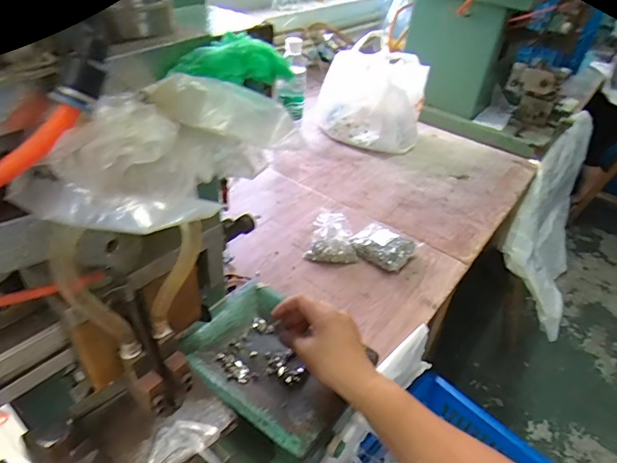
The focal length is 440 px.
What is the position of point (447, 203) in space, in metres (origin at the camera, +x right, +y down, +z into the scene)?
(0.278, -0.056, 0.876)

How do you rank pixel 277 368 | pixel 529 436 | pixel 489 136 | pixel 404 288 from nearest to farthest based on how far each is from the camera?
pixel 277 368 → pixel 404 288 → pixel 489 136 → pixel 529 436

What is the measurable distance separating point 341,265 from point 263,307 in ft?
0.660

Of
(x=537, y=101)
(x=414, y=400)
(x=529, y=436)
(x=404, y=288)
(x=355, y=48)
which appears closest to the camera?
(x=414, y=400)

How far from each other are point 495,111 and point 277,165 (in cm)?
60.9

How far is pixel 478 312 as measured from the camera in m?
1.458

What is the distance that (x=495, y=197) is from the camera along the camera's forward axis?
0.926 meters

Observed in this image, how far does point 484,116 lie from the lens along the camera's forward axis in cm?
117.7

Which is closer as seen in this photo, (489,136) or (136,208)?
(136,208)

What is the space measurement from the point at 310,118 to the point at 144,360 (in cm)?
95.9

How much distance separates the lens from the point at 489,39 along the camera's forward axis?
925mm

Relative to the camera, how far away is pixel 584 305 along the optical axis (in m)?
1.859

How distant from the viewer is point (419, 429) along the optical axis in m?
0.384

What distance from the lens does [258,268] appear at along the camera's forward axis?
0.689m

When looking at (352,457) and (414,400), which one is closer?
(414,400)

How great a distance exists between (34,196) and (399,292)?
588 mm

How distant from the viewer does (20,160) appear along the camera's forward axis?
0.461ft

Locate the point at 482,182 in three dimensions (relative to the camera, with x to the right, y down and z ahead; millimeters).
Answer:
(372, -106, 939)

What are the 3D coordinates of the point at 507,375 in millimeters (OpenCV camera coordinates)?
(669, 484, 1477)

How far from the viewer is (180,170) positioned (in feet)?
0.513

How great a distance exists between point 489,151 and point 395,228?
0.475 m

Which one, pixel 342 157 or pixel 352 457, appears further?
pixel 342 157

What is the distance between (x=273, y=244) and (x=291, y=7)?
895mm
